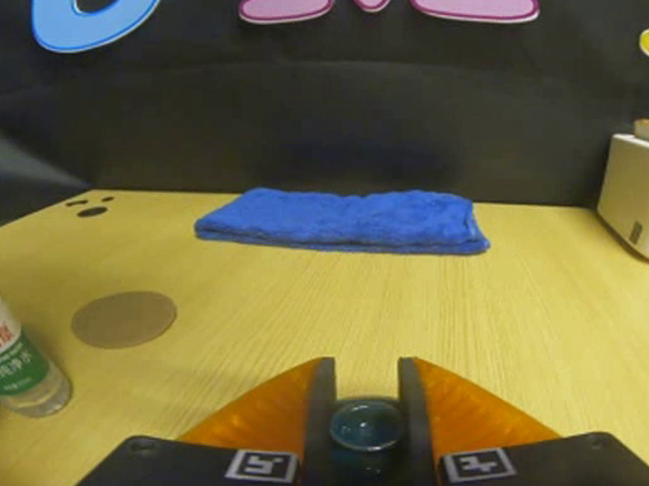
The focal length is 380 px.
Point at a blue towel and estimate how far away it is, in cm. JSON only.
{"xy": [415, 219], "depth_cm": 44.3}
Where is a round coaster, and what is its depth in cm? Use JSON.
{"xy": [119, 320], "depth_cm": 26.0}
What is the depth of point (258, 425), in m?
0.091
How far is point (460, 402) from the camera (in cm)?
10.6
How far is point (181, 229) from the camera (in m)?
0.443
